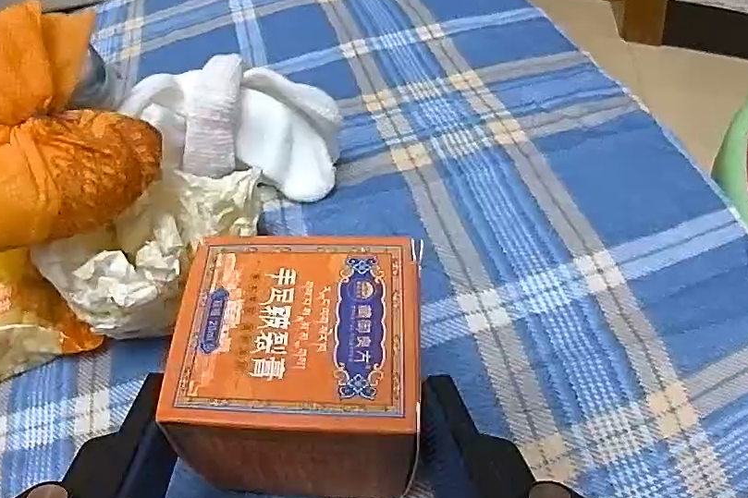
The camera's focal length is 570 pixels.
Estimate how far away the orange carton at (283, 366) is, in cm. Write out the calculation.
Physical size ≈ 4.6 cm
Edge pixels: (167, 365), (418, 368)
Apparent size = √((418 − 167)² + (368 − 365)²) = 251 px
Distance = focal length × physical size / apparent size = 570 × 4.6 / 251 = 10.4 cm
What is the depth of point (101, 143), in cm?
13.1
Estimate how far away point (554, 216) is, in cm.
16.6
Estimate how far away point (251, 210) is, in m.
0.16
